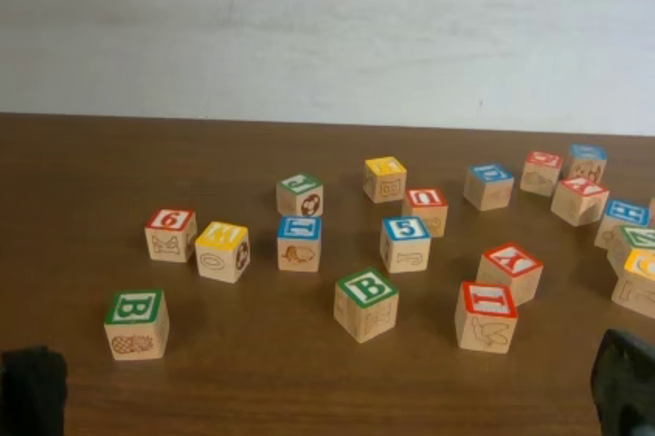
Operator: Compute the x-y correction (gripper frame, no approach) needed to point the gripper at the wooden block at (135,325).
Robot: 104mm left, then 127mm down
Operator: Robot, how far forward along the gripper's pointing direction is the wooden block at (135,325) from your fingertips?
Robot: About 159mm
